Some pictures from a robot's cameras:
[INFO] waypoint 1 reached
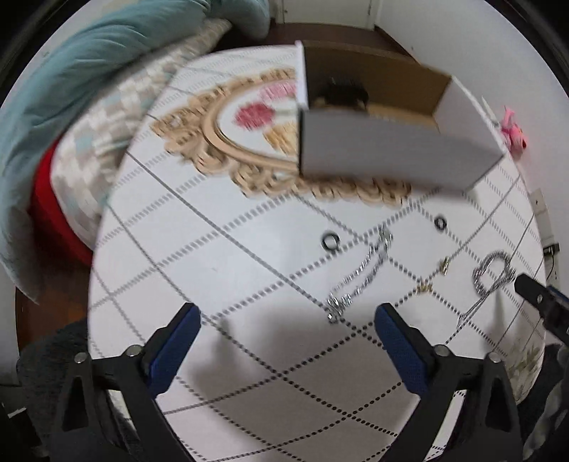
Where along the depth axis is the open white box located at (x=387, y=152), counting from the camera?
0.138 m
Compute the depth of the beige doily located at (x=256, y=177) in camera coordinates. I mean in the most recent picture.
0.178 m
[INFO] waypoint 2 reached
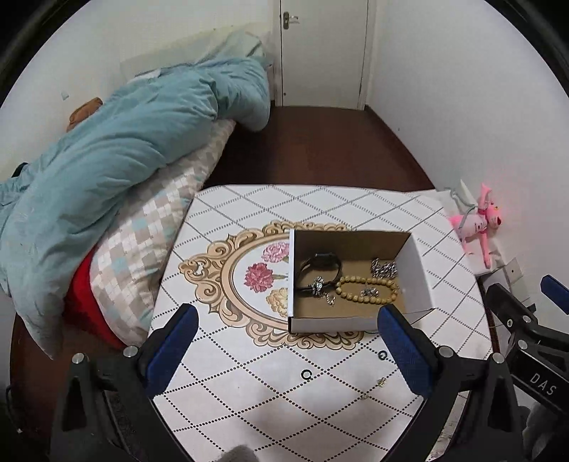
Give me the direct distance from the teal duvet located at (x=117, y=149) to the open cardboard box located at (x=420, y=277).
0.551 m
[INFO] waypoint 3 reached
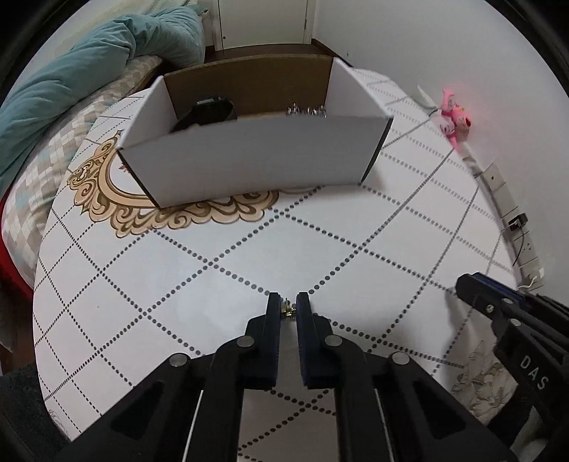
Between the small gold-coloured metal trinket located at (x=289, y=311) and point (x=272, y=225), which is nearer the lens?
the small gold-coloured metal trinket located at (x=289, y=311)
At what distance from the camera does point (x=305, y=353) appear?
0.072 m
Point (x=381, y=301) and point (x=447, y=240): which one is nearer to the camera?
point (x=381, y=301)
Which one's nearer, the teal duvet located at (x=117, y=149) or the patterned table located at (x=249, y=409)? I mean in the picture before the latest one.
the patterned table
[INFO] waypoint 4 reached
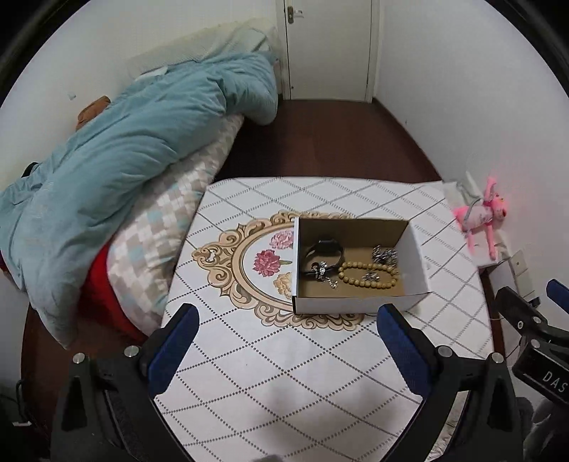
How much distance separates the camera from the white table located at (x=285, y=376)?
0.250 m
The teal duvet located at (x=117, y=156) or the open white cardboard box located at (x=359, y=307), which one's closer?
the open white cardboard box
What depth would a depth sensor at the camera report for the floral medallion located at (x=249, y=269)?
0.347 m
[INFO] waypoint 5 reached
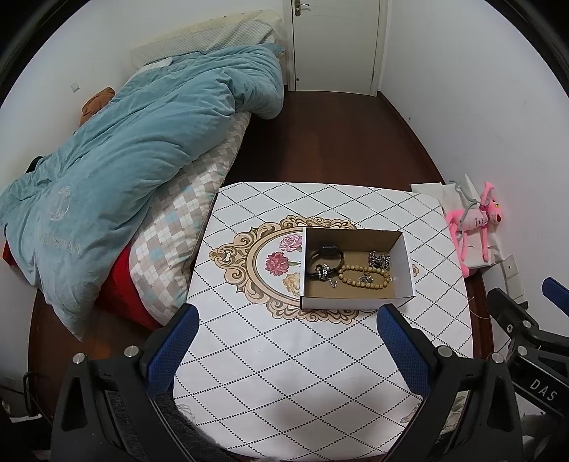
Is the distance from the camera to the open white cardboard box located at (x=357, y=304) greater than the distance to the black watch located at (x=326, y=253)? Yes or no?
no
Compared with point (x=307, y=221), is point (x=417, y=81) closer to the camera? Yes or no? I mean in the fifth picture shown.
no
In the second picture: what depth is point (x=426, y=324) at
0.267 m
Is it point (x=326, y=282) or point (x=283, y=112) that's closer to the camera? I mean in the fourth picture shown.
point (x=326, y=282)
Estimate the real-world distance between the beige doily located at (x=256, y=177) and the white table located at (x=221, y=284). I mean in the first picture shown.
0.092 m
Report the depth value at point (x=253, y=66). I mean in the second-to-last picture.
1.008 m
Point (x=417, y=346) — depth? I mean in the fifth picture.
0.069 m
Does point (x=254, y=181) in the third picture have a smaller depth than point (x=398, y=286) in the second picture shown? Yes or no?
yes
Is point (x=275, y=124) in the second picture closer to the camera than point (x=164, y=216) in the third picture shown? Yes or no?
no
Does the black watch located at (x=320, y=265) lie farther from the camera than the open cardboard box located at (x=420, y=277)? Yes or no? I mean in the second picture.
yes
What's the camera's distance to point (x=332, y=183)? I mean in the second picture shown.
1.169 m
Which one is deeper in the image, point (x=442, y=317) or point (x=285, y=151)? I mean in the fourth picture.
point (x=285, y=151)
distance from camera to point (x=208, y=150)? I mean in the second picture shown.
0.571 m
